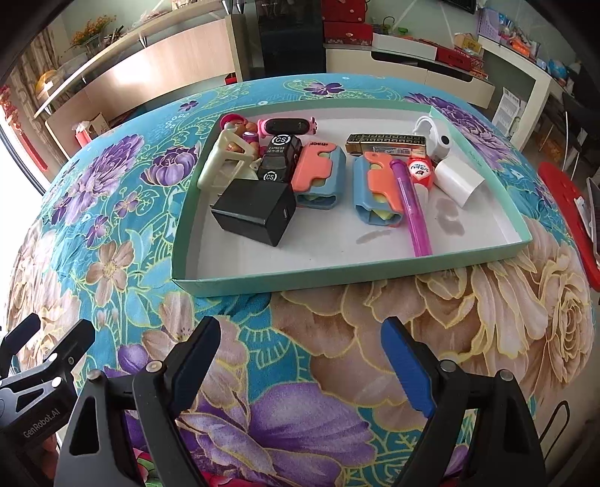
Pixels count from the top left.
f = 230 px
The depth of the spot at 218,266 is 17cm.
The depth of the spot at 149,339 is 14cm.
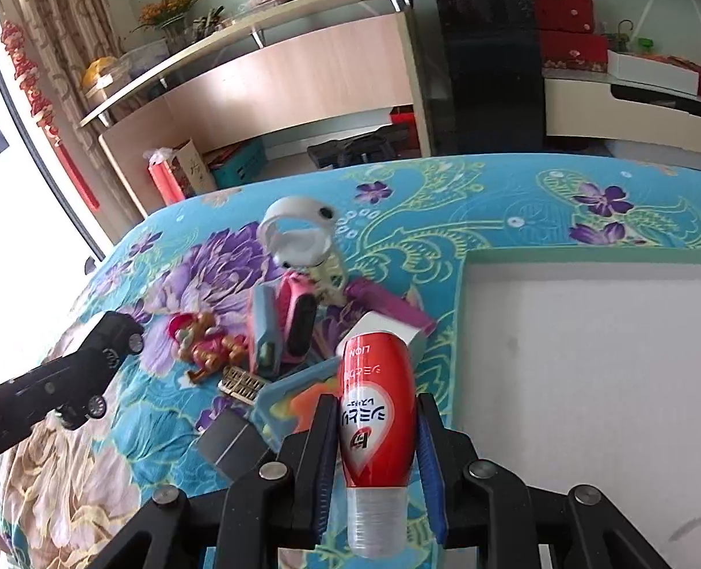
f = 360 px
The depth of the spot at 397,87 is 125cm.
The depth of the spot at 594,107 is 93cm.
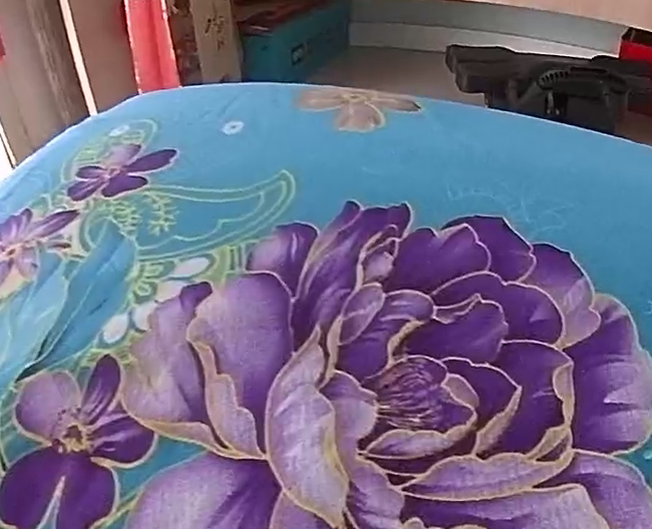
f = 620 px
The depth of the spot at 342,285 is 25cm.
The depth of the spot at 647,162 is 29cm.
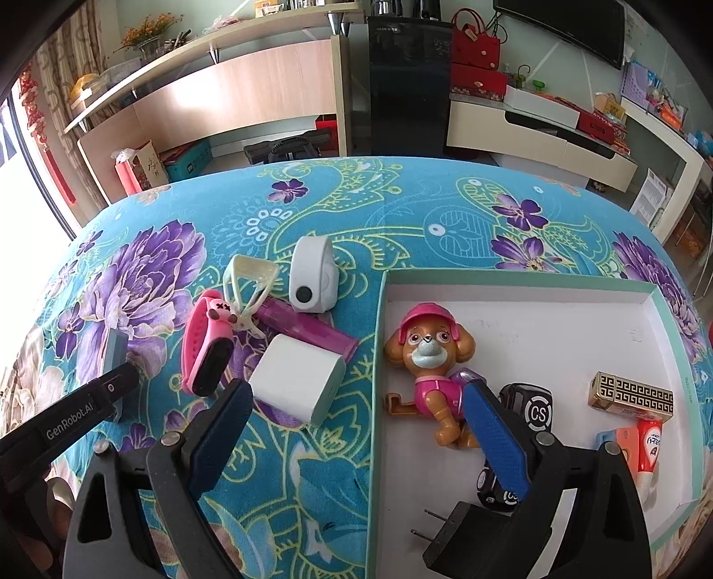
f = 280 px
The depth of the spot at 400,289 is 18cm.
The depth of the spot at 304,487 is 12cm.
